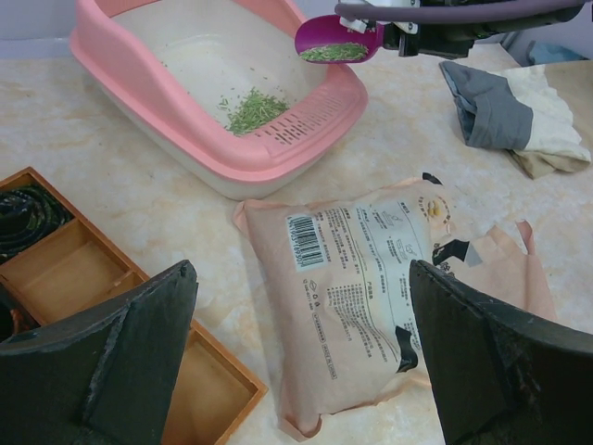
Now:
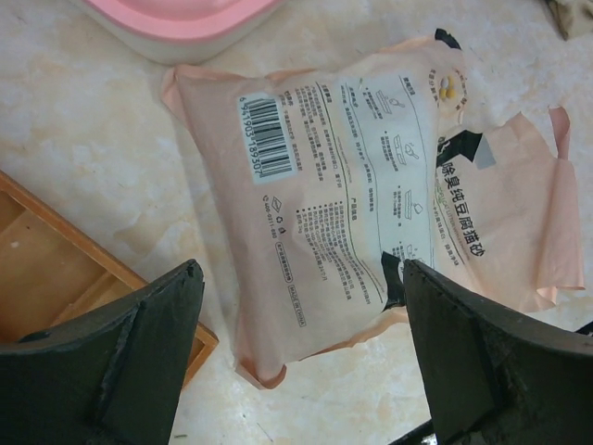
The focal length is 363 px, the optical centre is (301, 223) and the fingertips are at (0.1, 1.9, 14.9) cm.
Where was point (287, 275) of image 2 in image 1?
[321, 337]
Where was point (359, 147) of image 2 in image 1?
[371, 247]
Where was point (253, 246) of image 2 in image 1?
[296, 315]
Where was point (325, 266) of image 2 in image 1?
[349, 330]
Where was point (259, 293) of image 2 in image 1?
[300, 352]
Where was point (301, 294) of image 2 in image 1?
[332, 351]
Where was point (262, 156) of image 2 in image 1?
[303, 252]
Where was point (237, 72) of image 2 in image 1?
[285, 203]
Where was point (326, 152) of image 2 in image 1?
[347, 249]
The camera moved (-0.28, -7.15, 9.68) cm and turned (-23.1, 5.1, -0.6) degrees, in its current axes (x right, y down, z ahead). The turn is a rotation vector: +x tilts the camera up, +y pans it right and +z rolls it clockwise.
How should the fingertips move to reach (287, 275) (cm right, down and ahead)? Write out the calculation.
Match in image 1: (321, 337)
Lens distortion: small
Without the rotation = (321, 337) rotated by (23.1, -5.1, 0.6) degrees = (288, 187)
Parallax in y = 187 - 275 = -88 px
Pixels from centre = 187 - 223 = -36 px
Depth = (focal length * move down - pixels from centre * move ahead) / parallax = (363 * (-7.15) - (-36) * 9.68) / (-88) = (-2595.45 - (-348.48)) / (-88) = -2246.97 / (-88) = 25.5 cm
Right of the camera = (x - centre x) * depth / focal length = (287 - 301) * 25.5 / 363 = -1.0 cm
Down from the camera = (y - centre y) * depth / focal length = (275 - 223) * 25.5 / 363 = 3.7 cm
Offset = (right, down, depth) - fingertips = (-1.0, 3.7, 25.5) - (0.1, 1.9, 14.9) = (-1.1, 1.8, 10.6) cm
Would the fingertips close on that exact spot? no
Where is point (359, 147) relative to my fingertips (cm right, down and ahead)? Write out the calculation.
Match in image 1: (371, 247)
Lens distortion: small
Without the rotation = (371, 247) rotated by (23.1, -5.1, 0.6) degrees = (341, 97)
Parallax in y = 97 - 147 = -50 px
Pixels from centre = 97 - 223 = -126 px
Depth = (focal length * move down - pixels from centre * move ahead) / parallax = (363 * (-7.15) - (-126) * 9.68) / (-50) = (-2595.45 - (-1219.68)) / (-50) = -1375.77 / (-50) = 27.5 cm
Right of the camera = (x - centre x) * depth / focal length = (359 - 301) * 27.5 / 363 = 4.4 cm
Down from the camera = (y - centre y) * depth / focal length = (147 - 223) * 27.5 / 363 = -5.8 cm
Offset = (right, down, depth) - fingertips = (4.4, -5.8, 27.5) - (0.1, 1.9, 14.9) = (4.3, -7.7, 12.6) cm
Would the fingertips close on that exact spot? no
